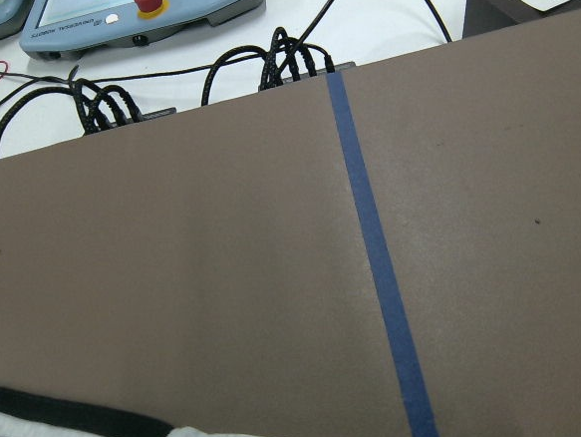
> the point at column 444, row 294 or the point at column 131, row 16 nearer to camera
point at column 444, row 294
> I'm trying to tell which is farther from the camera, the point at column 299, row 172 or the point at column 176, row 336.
point at column 299, row 172
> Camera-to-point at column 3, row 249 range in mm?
277
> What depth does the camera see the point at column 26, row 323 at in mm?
246
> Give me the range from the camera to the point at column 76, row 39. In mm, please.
528
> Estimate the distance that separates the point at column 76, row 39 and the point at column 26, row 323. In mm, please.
397
